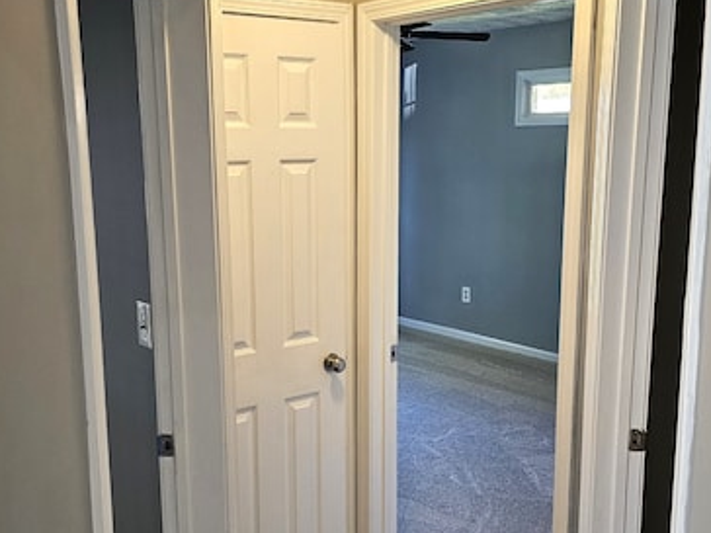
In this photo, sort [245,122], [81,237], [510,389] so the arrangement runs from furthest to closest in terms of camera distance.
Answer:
1. [510,389]
2. [245,122]
3. [81,237]

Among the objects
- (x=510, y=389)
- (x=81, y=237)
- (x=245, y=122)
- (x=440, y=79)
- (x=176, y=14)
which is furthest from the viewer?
(x=440, y=79)

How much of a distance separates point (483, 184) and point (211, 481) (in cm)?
433

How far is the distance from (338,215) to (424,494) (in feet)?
5.43

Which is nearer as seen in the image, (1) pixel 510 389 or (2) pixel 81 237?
(2) pixel 81 237

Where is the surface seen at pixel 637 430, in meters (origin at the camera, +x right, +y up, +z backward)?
(0.69, -0.40, -1.91)

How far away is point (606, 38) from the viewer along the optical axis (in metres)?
1.83

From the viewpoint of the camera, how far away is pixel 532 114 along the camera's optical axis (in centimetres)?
553

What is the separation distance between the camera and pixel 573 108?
2.00m

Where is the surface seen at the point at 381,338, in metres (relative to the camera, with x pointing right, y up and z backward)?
(0.09, -0.25, -2.65)

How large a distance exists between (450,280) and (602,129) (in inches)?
175

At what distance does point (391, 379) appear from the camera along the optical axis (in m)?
2.68

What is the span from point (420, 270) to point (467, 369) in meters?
1.22

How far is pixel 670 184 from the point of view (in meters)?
1.91

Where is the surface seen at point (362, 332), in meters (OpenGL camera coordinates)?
(0.02, -0.23, -2.64)

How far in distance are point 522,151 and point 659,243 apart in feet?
12.6

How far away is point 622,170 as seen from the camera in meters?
1.85

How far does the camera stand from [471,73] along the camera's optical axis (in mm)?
5927

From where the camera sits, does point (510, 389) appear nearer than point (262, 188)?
No

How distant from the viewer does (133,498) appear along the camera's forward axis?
2135mm

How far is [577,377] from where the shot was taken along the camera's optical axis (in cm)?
207

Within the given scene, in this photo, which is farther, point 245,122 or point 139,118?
point 245,122

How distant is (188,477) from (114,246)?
629 mm
